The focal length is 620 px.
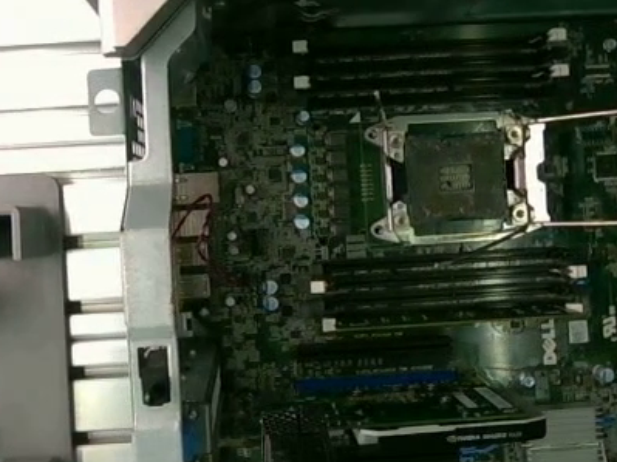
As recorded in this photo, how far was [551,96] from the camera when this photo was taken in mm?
370

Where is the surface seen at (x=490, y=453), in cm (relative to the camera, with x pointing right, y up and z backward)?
(10.5, -12.9, -37.2)

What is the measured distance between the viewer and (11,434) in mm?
359

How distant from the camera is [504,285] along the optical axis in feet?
1.205

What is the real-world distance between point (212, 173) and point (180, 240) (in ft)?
0.137

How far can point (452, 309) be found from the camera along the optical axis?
365 millimetres

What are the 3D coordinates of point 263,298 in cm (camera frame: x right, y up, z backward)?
(-2.6, -3.9, -35.6)

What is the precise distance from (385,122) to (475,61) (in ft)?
0.212

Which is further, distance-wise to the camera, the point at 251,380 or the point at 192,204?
the point at 251,380

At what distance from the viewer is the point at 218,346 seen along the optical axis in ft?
1.164

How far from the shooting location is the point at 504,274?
1.206 ft

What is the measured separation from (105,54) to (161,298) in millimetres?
89

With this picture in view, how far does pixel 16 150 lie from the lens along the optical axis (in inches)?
14.15

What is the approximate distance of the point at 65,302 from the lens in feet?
1.191

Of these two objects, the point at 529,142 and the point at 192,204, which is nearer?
the point at 192,204

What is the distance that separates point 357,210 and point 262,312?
0.265 feet

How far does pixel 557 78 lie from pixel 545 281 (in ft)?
0.385

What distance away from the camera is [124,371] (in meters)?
0.371

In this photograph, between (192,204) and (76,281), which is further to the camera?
(76,281)

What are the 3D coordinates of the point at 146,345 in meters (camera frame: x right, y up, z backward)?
(-0.054, -0.038, -0.204)

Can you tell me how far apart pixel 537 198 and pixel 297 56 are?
159mm
